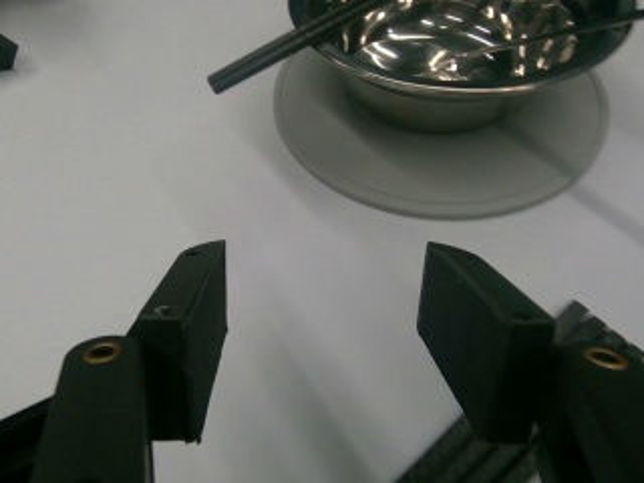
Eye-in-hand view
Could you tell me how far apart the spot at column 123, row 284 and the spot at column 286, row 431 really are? 8.7 cm.
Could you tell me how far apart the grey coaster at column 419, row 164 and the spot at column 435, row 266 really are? 11.1 cm.
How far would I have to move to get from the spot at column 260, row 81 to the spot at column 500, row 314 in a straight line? 20.3 cm.
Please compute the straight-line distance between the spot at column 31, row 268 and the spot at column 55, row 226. 2.2 cm.
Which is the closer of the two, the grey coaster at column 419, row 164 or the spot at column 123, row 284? The spot at column 123, row 284.
